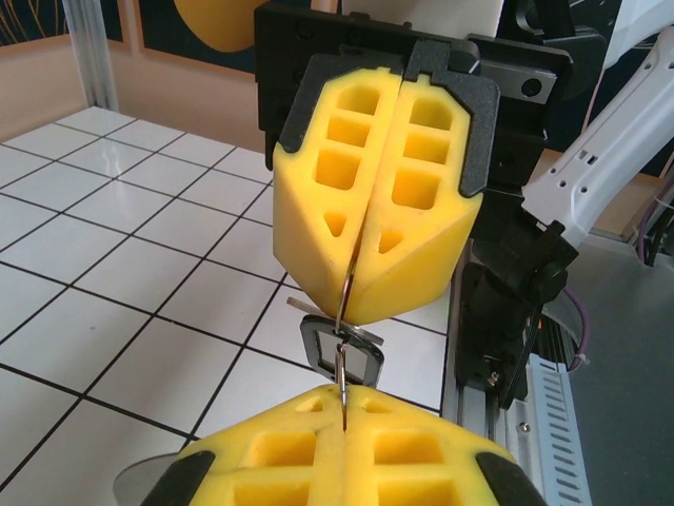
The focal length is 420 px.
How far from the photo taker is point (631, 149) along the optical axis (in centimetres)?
35.2

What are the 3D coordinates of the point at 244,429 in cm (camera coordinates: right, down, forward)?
(-1.5, 3.0, 7.1)

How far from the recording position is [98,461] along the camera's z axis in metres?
0.310

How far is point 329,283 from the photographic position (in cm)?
8.9

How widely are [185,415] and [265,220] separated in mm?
298

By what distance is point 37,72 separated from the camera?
699 mm

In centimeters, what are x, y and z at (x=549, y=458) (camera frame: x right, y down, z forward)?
(19.1, 18.1, 36.8)

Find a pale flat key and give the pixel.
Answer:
[305,307]

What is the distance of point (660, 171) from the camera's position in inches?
24.86

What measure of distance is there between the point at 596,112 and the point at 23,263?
758mm

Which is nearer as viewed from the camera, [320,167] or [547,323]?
[320,167]

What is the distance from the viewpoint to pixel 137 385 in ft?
1.187

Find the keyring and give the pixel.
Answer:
[347,290]

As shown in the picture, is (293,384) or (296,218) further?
(293,384)

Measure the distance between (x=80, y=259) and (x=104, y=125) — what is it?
36.3cm

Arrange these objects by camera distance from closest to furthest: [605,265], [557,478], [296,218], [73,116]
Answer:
1. [296,218]
2. [557,478]
3. [605,265]
4. [73,116]

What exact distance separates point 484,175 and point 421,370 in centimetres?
35.6

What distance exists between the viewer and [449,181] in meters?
0.097

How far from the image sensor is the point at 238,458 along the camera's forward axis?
0.063 m
